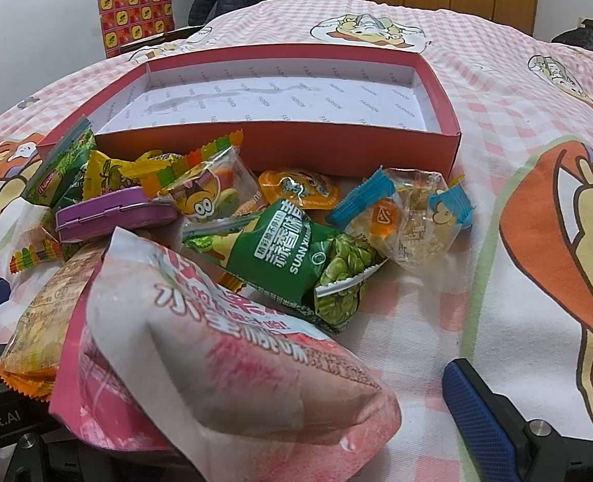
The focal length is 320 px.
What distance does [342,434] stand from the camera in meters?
0.059

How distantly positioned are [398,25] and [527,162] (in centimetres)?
72.6

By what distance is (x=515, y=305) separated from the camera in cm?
10.3

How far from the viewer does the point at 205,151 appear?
5.13 inches

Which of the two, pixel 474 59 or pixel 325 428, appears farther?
pixel 474 59

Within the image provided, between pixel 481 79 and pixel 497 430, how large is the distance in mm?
389

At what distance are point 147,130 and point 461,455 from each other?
0.641 feet

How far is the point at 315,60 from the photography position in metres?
0.264

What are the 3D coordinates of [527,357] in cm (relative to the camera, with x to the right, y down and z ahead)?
(8.4, 4.1, 8.7)

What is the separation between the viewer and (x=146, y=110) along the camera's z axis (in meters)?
0.249

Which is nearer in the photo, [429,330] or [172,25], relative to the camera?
[429,330]

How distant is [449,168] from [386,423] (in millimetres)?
124

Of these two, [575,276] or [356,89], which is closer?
[575,276]

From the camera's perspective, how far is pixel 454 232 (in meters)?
0.111

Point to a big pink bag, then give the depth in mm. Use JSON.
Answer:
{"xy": [232, 367], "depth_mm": 51}

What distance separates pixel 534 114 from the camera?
19.7 cm

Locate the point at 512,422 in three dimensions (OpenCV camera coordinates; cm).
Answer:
(5.4, 4.5, 5.6)

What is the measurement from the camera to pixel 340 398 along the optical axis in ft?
0.199
